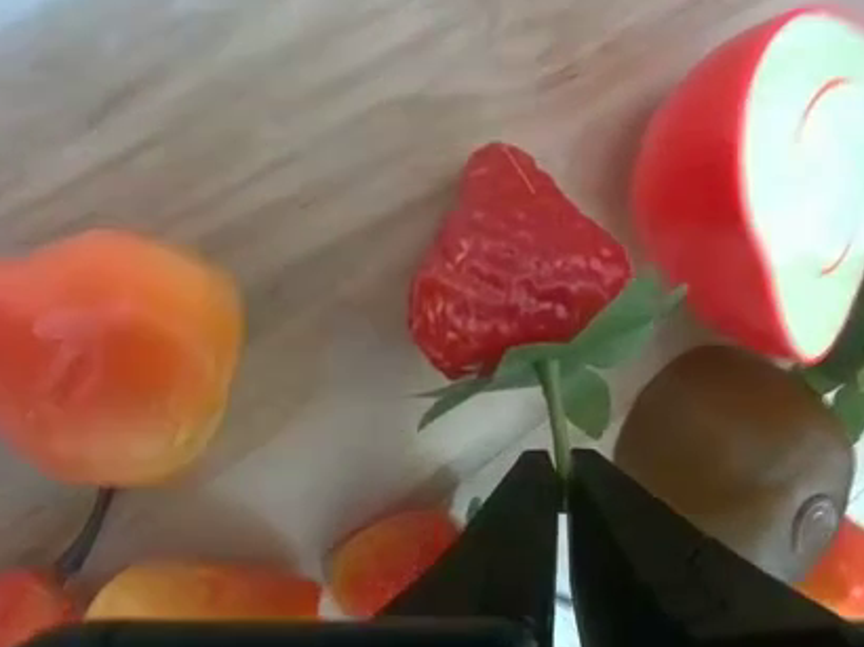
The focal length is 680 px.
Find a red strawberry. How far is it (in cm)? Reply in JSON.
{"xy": [513, 260], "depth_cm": 9.1}
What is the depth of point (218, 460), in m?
0.10
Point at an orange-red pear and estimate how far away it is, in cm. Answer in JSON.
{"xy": [72, 355], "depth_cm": 6.8}
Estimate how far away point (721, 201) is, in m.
0.09
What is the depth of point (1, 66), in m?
0.08
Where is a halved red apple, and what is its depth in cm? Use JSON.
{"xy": [766, 186], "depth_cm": 9.5}
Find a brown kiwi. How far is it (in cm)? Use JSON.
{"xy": [734, 449], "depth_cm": 12.5}
